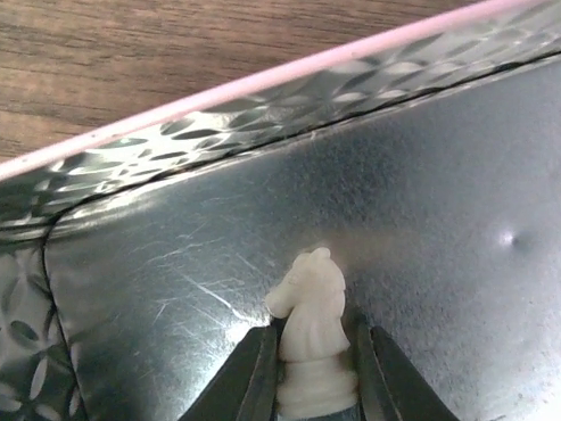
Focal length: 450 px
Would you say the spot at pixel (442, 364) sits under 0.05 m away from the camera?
No
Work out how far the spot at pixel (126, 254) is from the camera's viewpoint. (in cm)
10.6 cm
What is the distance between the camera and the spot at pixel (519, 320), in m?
0.095 m
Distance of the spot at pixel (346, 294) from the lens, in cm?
10.0 cm
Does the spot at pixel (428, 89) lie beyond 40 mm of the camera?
Yes
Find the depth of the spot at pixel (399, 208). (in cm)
9.8 cm
